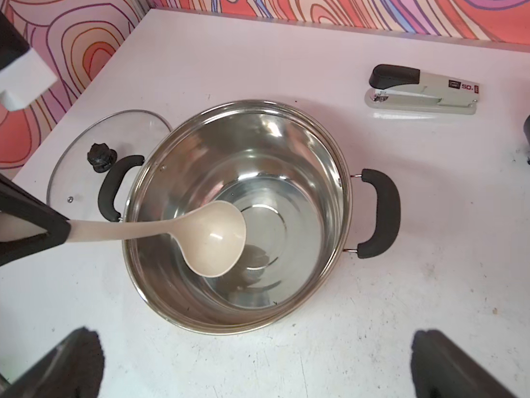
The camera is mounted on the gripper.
Query: Give me the width of the stapler, please. Tell me briefly.
Result: For the stapler, the width is 2.1 inches.
